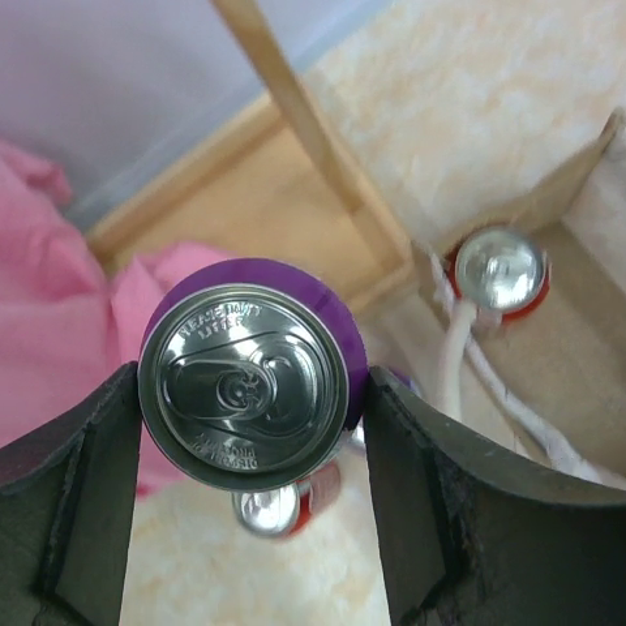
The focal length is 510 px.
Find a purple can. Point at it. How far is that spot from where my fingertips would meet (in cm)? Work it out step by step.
Where the fingertips would meet: pixel (257, 379), depth: about 14.9 cm
Purple can: pixel (252, 368), depth: about 12.6 cm
Forward = object depth - fingertip depth = 12.6 - 14.9 = -2.3 cm
Right of the fingertips: about -0.1 cm
Down from the fingertips: about -0.6 cm
Total distance = sqrt(forward^2 + right^2 + down^2) = sqrt((-2.3)^2 + (-0.1)^2 + (-0.6)^2) = 2.4 cm
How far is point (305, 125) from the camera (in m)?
0.330
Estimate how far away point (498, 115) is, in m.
0.457
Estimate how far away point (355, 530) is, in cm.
44.6
